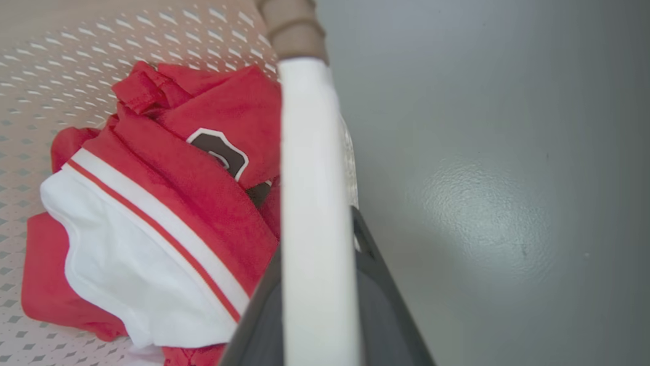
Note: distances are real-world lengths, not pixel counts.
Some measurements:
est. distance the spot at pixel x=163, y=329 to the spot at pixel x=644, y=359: 34.3 cm
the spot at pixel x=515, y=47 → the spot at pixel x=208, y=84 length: 24.0 cm
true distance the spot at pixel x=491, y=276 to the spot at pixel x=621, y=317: 10.4 cm
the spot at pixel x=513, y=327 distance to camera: 23.8 cm
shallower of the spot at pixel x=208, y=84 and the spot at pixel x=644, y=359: The spot at pixel x=208, y=84
